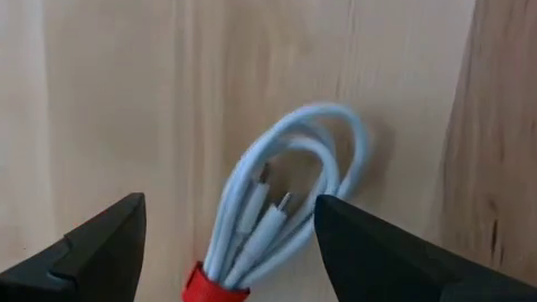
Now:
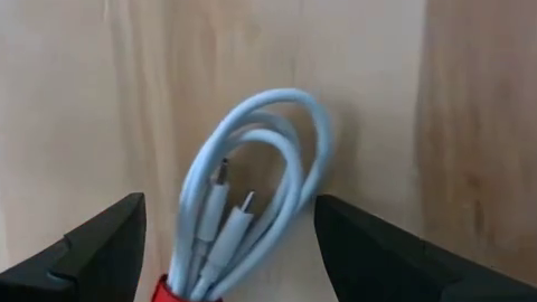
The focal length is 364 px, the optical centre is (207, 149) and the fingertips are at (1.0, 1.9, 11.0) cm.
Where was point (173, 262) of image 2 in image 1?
[210, 251]
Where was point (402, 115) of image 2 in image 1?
[434, 134]
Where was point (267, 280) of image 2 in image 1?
[294, 273]
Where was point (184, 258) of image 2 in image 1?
[221, 248]
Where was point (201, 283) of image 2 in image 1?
[235, 271]
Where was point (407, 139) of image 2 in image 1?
[436, 157]
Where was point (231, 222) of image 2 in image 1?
[267, 218]
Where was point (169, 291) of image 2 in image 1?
[205, 276]
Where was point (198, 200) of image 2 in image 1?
[240, 197]
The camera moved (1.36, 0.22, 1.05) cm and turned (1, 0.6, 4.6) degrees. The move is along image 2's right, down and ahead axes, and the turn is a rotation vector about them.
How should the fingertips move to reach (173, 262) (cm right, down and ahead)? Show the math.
Same point in image 1: (210, 251)
Lens distortion: small
Without the rotation = (210, 251) rotated by (-1, -0.6, -4.6) degrees = (215, 257)
Disparity in x = 215 - 173 = 42 px
Pixels from centre = 215 - 207 = 8 px
Depth = (focal length · move right - pixels from centre · move ahead) / disparity = (364 · 1.36 - 8 · 1.05) / 42 = (495.04 - 8.4) / 42 = 486.64 / 42 = 11.6 cm
Right of the camera = (x - centre x) · depth / focal length = (173 - 207) · 11.6 / 364 = -1.1 cm
Down from the camera = (y - centre y) · depth / focal length = (262 - 149) · 11.6 / 364 = 3.6 cm
Offset = (right, down, depth) - fingertips = (-1.1, 3.6, 11.6) - (1.0, 1.9, 11.0) = (-2.1, 1.7, 0.6) cm
Between the fingers? no
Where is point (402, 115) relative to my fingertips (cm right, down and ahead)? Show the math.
Same point in image 1: (434, 134)
Lens distortion: small, but the parallax is too slight for a reliable depth
Estimated depth ≈ 10.0 cm
Right of the camera = (x - centre x) · depth / focal length = (402 - 207) · 10.0 / 364 = 5.4 cm
Down from the camera = (y - centre y) · depth / focal length = (115 - 149) · 10.0 / 364 = -0.9 cm
Offset = (right, down, depth) - fingertips = (5.4, -0.9, 10.0) - (1.0, 1.9, 11.0) = (4.4, -2.8, -1.0) cm
Between the fingers? no
